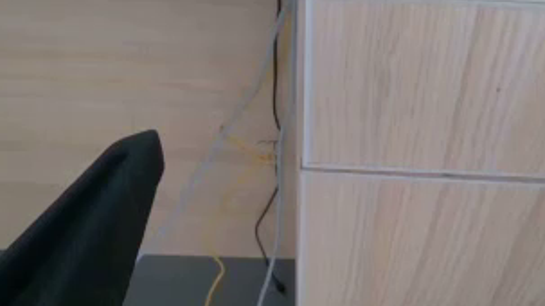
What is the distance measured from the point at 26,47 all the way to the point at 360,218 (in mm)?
738

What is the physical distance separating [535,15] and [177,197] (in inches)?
37.40

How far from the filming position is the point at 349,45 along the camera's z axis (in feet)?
1.026

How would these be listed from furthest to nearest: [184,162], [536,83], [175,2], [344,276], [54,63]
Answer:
[184,162], [54,63], [175,2], [344,276], [536,83]

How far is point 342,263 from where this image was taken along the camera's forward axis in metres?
0.453

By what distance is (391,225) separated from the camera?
415 millimetres

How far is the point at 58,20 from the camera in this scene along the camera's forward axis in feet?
3.058

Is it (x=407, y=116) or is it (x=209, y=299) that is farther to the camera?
(x=209, y=299)

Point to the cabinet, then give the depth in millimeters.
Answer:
(533, 252), 425 millimeters

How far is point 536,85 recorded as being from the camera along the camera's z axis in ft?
1.048

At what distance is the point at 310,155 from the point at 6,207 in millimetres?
1048

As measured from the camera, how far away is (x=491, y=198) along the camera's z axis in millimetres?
386

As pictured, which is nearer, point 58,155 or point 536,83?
point 536,83

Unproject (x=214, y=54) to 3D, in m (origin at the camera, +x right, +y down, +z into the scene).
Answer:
(-0.083, -0.148, 0.934)

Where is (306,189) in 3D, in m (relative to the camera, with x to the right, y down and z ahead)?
(0.024, 0.025, 0.395)

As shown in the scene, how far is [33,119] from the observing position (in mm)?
1080

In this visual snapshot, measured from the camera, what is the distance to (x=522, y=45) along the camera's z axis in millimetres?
303

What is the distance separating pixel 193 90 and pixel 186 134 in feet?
0.326
